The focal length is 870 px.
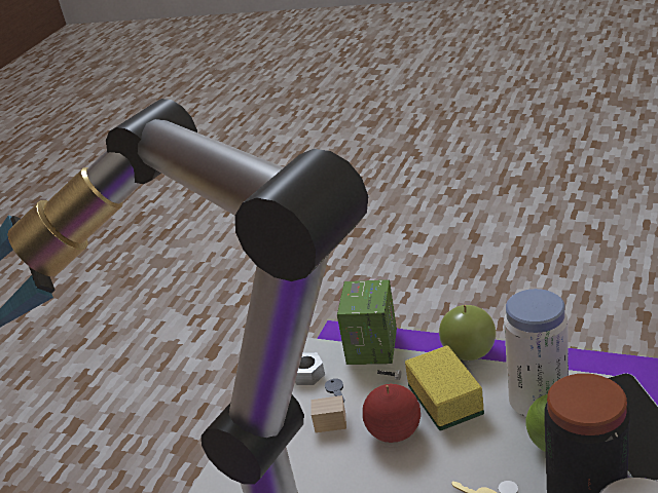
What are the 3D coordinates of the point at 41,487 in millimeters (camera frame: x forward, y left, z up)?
(1880, 625, -524)

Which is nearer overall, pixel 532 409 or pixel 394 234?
pixel 532 409

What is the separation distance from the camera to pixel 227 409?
2.428ft

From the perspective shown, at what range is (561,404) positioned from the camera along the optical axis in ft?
2.577

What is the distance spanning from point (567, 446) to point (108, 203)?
499 millimetres

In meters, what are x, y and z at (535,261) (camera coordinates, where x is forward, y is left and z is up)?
(2.297, -0.547, -0.040)

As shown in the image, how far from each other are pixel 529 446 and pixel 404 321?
4.038 feet

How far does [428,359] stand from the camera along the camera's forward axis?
1019mm

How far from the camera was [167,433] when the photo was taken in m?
1.960

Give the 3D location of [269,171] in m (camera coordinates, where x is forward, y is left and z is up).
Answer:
(0.600, 0.041, 0.052)

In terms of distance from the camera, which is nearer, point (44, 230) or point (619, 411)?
point (619, 411)

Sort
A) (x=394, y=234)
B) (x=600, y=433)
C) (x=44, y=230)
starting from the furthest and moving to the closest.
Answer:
(x=394, y=234)
(x=44, y=230)
(x=600, y=433)

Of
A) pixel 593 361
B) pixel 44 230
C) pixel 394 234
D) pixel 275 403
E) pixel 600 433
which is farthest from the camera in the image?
pixel 394 234

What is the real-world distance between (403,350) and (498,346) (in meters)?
0.119

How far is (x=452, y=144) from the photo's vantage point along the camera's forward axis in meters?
2.942

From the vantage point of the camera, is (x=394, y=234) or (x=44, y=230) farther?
(x=394, y=234)

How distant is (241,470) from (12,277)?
2120 mm

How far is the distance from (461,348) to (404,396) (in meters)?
0.122

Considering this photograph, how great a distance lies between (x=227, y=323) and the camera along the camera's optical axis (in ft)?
7.483

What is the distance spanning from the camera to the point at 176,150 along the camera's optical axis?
2.427ft

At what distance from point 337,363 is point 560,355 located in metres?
0.300

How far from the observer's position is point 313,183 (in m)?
0.552

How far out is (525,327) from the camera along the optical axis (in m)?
0.898
